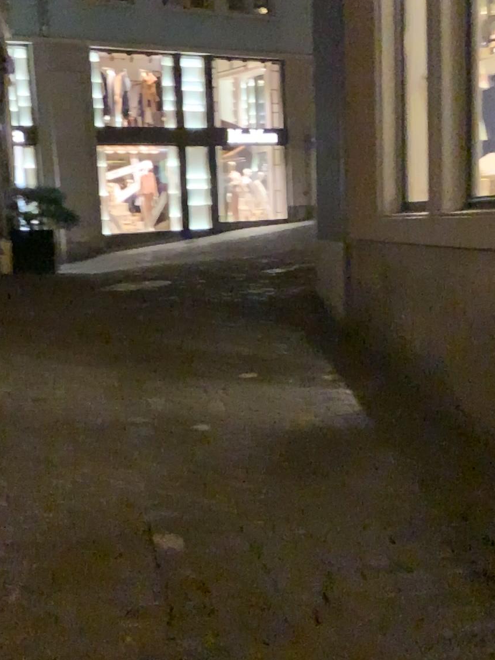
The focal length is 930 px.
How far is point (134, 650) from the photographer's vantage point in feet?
8.15

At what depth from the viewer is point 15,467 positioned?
3816mm

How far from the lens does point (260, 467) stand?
12.4 ft

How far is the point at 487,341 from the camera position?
3837mm

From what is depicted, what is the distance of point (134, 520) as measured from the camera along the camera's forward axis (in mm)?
3320

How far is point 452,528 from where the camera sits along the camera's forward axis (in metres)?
3.12

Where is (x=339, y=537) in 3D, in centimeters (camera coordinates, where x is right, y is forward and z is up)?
(31, 312, -70)

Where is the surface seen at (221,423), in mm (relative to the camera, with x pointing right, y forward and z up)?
(-123, 4333, -440)

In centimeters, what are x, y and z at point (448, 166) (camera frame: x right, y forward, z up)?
(96, 449, 78)

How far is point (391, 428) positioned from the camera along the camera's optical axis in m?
4.14

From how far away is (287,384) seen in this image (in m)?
4.91

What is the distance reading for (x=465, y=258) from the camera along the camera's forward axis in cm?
409
